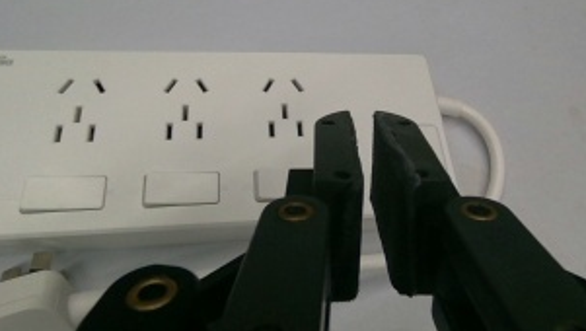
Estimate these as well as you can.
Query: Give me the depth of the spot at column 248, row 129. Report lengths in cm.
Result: Its depth is about 19.1 centimetres.
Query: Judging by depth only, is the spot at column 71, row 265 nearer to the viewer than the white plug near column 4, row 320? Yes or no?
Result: No.
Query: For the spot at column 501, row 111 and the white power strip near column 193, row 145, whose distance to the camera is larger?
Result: The spot at column 501, row 111 is farther.
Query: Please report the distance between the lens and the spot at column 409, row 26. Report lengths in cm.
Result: Estimated at 25.1 centimetres.
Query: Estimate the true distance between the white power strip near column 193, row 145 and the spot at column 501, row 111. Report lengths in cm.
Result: 16.9 centimetres
